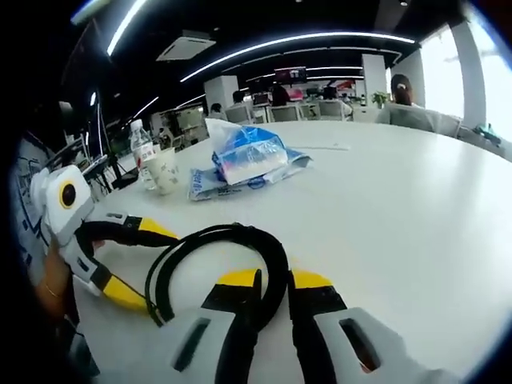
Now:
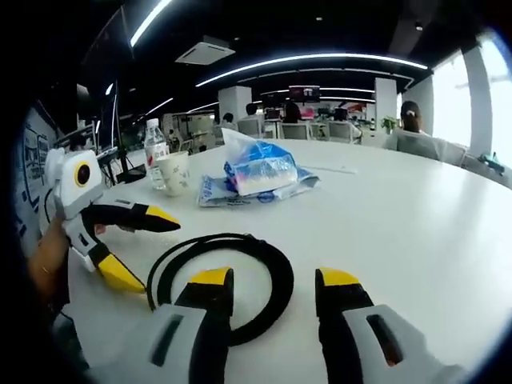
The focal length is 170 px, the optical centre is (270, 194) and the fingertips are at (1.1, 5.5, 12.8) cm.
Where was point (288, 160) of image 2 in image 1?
[275, 142]
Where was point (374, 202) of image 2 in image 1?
[371, 177]
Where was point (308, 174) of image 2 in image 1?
[299, 155]
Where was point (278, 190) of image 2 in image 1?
[268, 175]
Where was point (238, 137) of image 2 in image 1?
[224, 125]
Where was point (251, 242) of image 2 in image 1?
[240, 230]
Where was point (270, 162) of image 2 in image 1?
[257, 146]
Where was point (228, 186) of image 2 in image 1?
[218, 176]
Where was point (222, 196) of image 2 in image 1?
[211, 187]
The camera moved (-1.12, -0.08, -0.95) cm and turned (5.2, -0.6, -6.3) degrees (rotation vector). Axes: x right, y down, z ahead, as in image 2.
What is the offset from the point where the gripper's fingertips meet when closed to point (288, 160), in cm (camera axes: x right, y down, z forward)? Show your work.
In image 1: (275, 142)
Lens distortion: small
Corrected for the turn = (275, 142) rotated by (-5.2, 0.6, 6.3) degrees = (281, 159)
Disparity in x = 281 - 288 = -7 px, too small to triangulate
Depth by eye ~ 27.0 cm
Right of the camera ~ 2.9 cm
Down from the camera ~ -5.7 cm
Offset = (right, down, depth) - fingertips = (2.9, -5.7, 27.0) - (1.1, 5.5, 12.8) = (1.8, -11.2, 14.2) cm
If I closed now, would that point be between the fingertips? no
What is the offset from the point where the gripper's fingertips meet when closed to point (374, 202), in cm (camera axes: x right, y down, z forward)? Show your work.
In image 1: (371, 177)
Lens distortion: too large to triangulate
Depth by eye ~ 25.5 cm
Right of the camera ~ 18.2 cm
Down from the camera ~ 1.2 cm
Offset = (right, down, depth) - fingertips = (18.2, 1.2, 25.5) - (1.1, 5.5, 12.8) = (17.1, -4.3, 12.7) cm
If I closed now, would that point be between the fingertips? no
